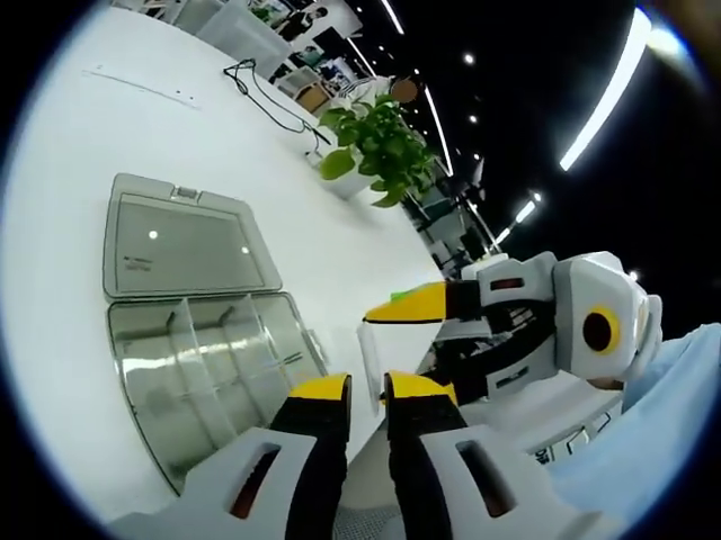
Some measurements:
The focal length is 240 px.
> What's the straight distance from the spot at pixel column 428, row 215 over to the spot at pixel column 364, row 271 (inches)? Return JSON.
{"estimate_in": 67.6}
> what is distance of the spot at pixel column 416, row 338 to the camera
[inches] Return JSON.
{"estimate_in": 22.2}
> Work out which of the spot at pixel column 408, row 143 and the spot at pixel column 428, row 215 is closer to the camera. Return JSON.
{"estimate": "spot at pixel column 408, row 143"}
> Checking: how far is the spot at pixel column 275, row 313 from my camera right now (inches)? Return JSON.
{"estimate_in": 8.2}
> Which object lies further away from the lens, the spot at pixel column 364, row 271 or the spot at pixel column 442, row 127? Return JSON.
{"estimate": "spot at pixel column 442, row 127"}
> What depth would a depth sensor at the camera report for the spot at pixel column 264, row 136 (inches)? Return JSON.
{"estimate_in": 17.2}
